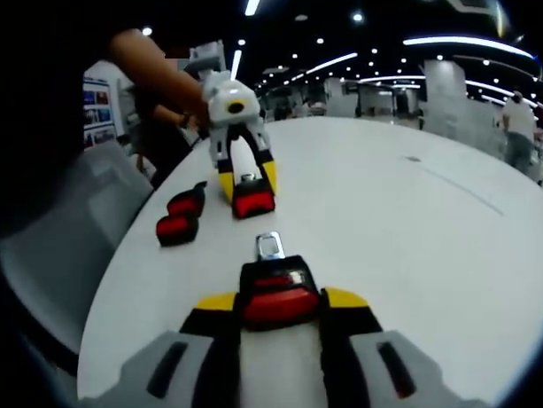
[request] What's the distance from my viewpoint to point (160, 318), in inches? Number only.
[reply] 5
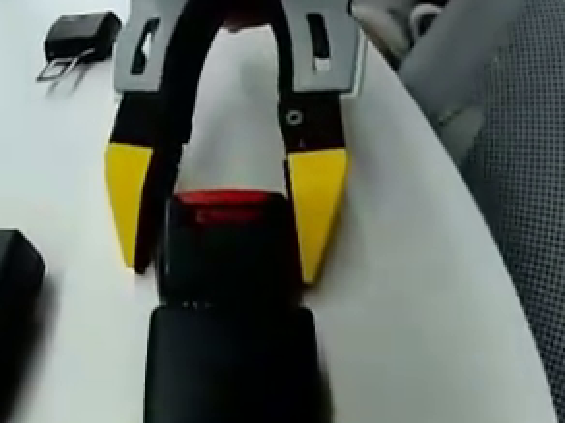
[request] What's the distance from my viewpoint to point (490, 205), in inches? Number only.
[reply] 9
